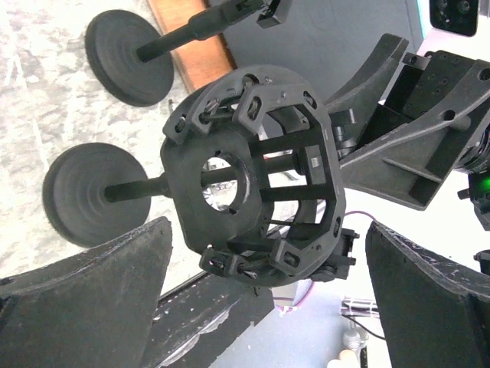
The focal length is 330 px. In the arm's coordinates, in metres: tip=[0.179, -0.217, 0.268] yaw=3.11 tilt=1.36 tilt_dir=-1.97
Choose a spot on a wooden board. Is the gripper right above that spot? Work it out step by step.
Wooden board: at (202, 57)
Where the gripper would land: (10, 244)
Error right in the image ≈ 0.177 m
Error up in the image ≈ 0.285 m
Image right, in the arm's axes = (cos(yaw), sin(yaw)) = (cos(3.11), sin(3.11)) = (-1.000, 0.032)
Image up, in the arm's axes = (-sin(yaw), cos(yaw)) = (-0.032, -1.000)
Move = error right · image right + error up · image up = 0.177 · (-1.000, 0.032) + 0.285 · (-0.032, -1.000) = (-0.186, -0.279) m
Goal = tip + move = (0.179, -0.217) + (-0.186, -0.279) = (-0.007, -0.496) m
Length of the move = √((-0.186)² + (-0.279)²) = 0.335 m
Lined up (within 0.02 m)? 0.335 ≥ 0.02, so no
